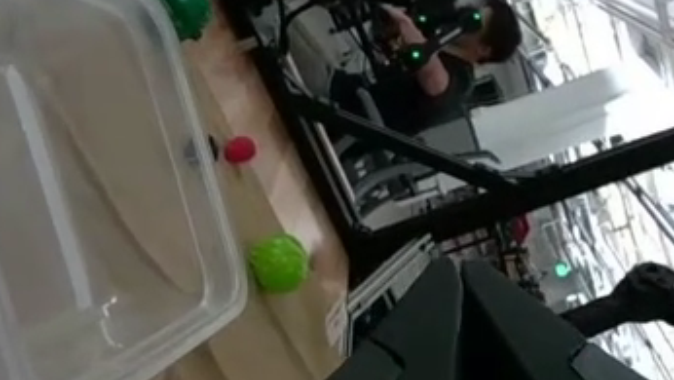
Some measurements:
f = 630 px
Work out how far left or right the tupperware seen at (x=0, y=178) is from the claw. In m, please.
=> Left by 0.192 m
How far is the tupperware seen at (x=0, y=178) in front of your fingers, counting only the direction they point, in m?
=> 0.165 m
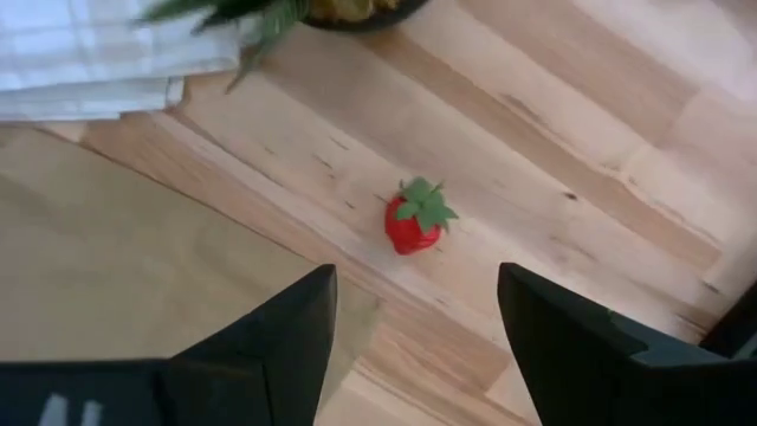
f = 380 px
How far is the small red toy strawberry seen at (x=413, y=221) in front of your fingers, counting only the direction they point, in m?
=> 0.099 m
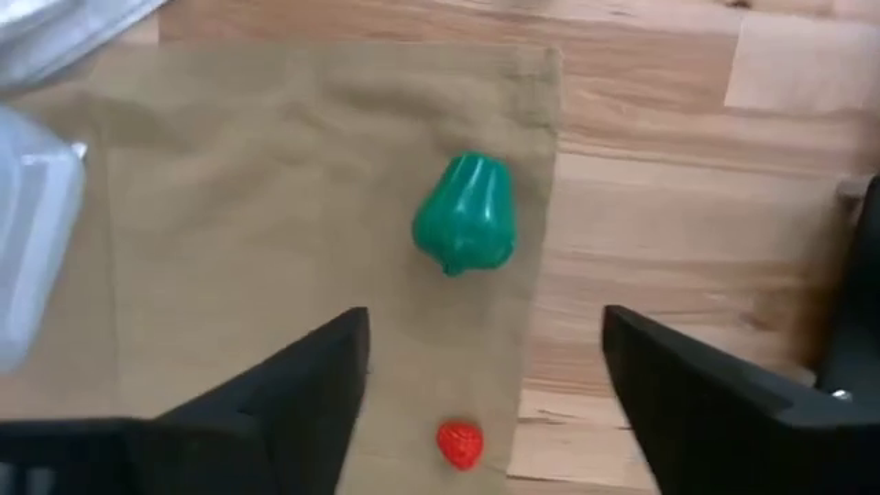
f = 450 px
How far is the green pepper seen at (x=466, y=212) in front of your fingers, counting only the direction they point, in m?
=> 0.101 m
